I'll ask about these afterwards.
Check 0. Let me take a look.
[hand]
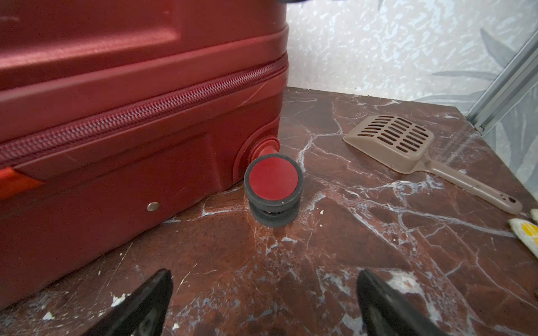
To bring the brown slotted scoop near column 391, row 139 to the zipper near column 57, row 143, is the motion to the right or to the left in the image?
left
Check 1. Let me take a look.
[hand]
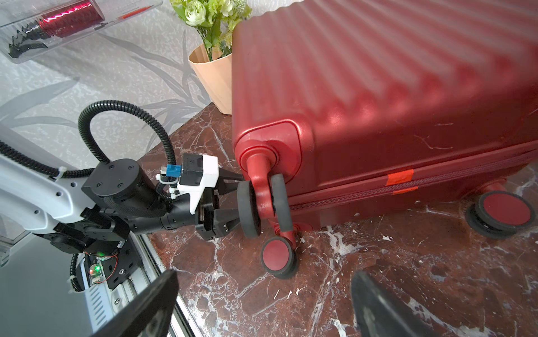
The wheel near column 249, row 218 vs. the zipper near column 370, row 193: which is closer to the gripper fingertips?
the wheel
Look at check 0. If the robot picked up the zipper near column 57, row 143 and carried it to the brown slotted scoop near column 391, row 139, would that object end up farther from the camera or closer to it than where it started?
farther
